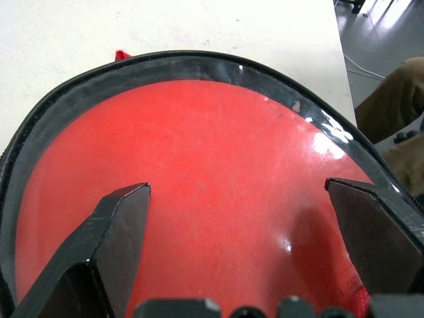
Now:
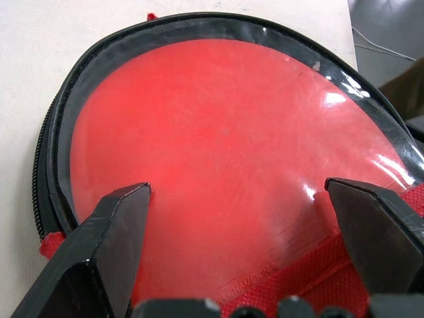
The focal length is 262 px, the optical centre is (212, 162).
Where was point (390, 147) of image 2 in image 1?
hidden
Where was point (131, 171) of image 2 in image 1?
hidden
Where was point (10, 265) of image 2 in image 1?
out of view
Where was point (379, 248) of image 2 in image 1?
on the gripper
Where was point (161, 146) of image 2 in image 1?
hidden
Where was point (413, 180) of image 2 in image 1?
hidden
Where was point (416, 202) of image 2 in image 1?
hidden
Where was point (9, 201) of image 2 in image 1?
out of view
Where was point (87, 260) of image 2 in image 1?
on the gripper
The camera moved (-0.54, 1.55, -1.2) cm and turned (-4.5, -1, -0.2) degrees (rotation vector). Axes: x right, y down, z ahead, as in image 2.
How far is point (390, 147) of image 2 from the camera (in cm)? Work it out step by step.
Same point in image 1: hidden, so can't triangulate
Depth ≈ 13.7 cm
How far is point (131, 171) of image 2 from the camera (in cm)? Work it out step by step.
Same point in image 1: hidden, so can't triangulate
Depth ≈ 10.9 cm
